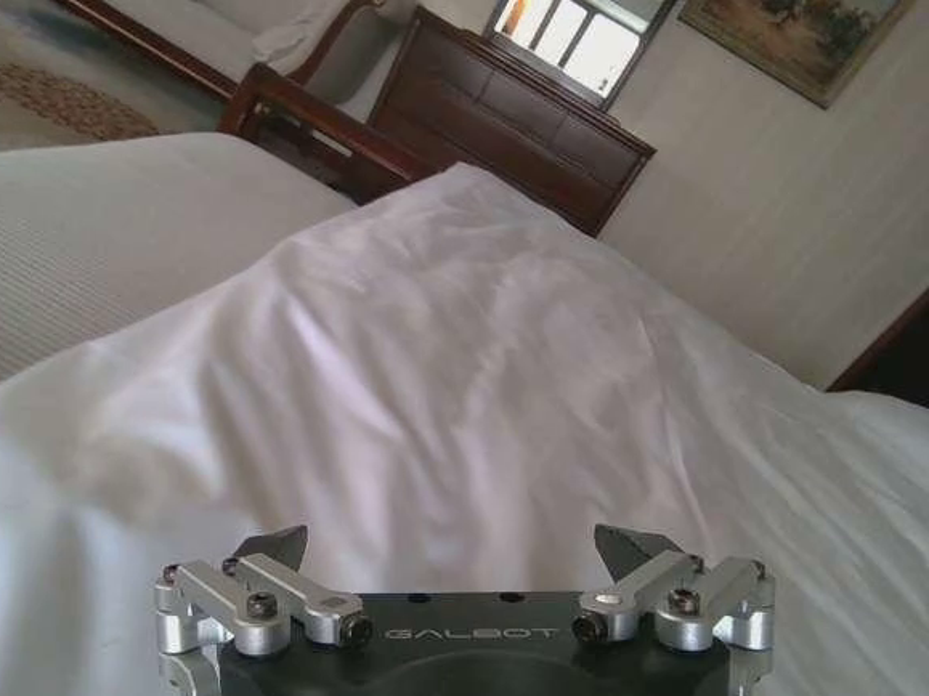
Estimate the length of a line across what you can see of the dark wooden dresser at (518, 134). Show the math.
Real size ≈ 112.4 cm
Edges: (394, 68), (624, 192)
Size in the image = √((624 − 394)² + (192 − 68)²) = 261 px
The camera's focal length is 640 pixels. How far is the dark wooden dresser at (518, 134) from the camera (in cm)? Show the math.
Depth = focal length × real size / size in the image = 640 × 112.4 / 261 = 275.6 cm
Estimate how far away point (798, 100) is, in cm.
286.9
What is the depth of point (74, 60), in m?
2.64
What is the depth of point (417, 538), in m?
0.33
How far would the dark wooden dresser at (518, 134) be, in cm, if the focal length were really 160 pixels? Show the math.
Depth = focal length × real size / size in the image = 160 × 112.4 / 261 = 68.9 cm
